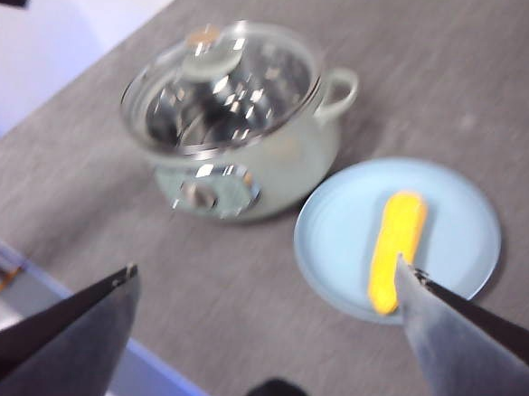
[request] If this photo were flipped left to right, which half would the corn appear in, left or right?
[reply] Left.
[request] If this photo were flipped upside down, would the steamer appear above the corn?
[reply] No.
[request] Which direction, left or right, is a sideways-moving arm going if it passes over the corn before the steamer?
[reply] Left.
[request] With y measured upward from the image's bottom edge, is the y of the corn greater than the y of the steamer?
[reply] No.
